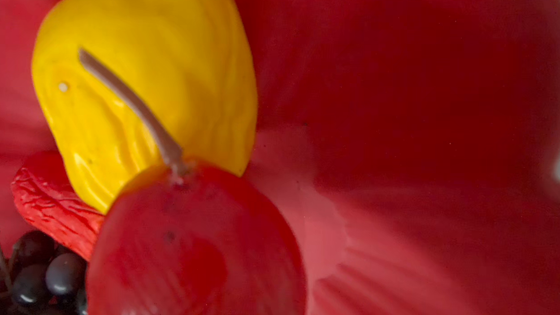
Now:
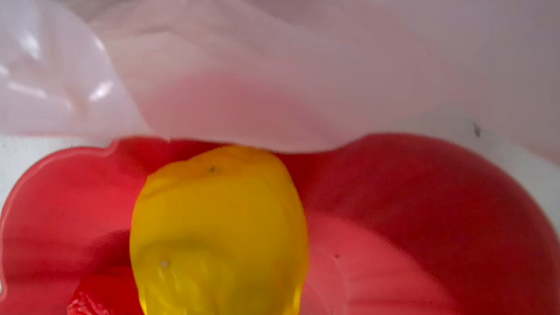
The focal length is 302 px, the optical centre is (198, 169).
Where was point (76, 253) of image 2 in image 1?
[24, 135]
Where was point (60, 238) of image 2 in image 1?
[1, 115]
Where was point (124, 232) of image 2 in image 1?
hidden
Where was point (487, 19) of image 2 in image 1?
out of view
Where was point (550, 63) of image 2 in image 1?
out of view
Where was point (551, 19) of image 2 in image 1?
out of view
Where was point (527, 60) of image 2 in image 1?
out of view
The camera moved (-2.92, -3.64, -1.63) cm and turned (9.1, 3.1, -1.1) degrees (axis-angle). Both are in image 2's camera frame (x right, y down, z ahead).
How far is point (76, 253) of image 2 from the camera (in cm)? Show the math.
Same point in image 1: (24, 135)
Lens distortion: small, but non-square pixels can throw off triangulation
Estimated depth ≈ 16.3 cm
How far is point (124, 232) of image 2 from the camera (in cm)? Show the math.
Same point in image 1: hidden, so can't triangulate
Estimated depth ≈ 16.8 cm
